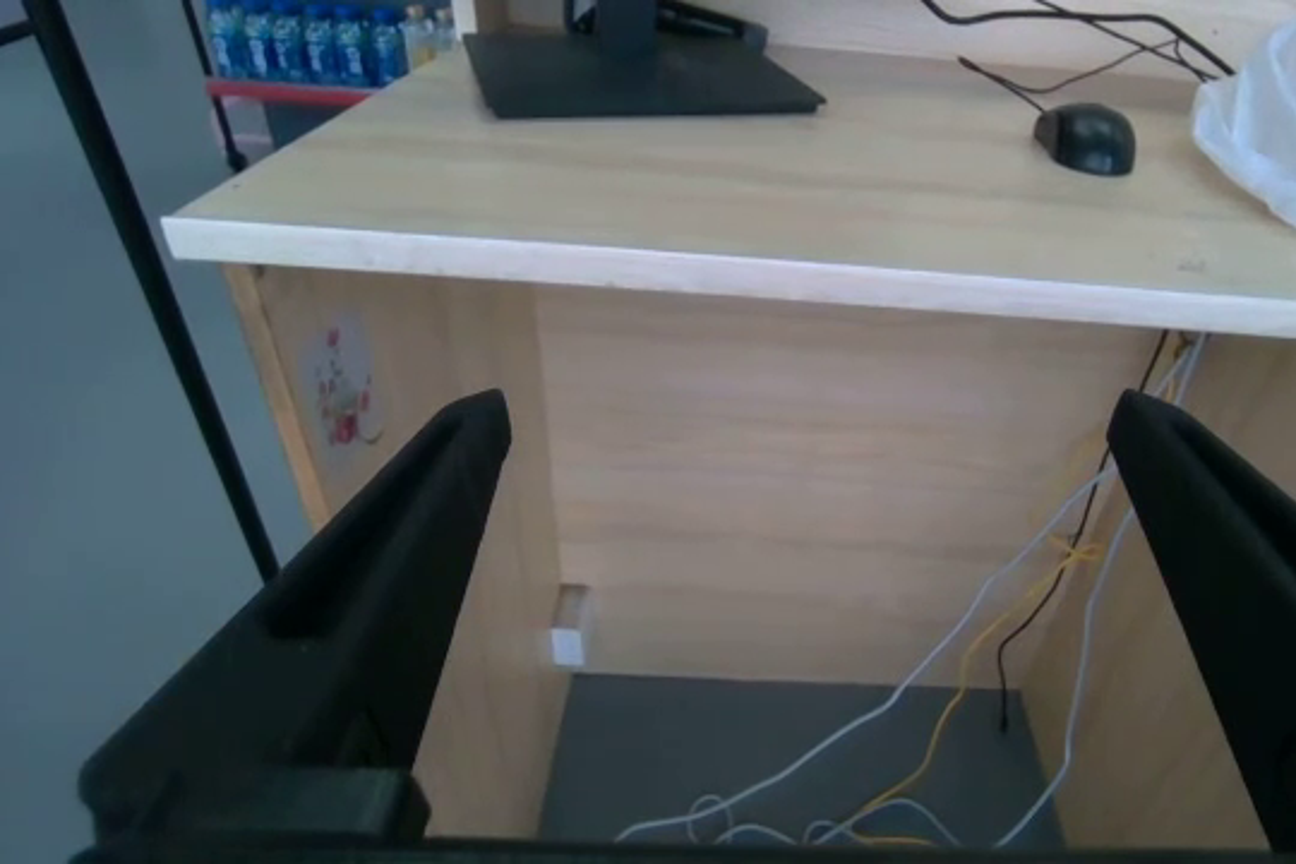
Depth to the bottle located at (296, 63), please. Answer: Around 169 centimetres.
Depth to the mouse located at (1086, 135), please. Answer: Around 49 centimetres.
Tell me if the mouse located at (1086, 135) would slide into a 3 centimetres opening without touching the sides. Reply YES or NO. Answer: NO
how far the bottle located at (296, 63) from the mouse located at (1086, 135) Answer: About 183 centimetres, straight-line.
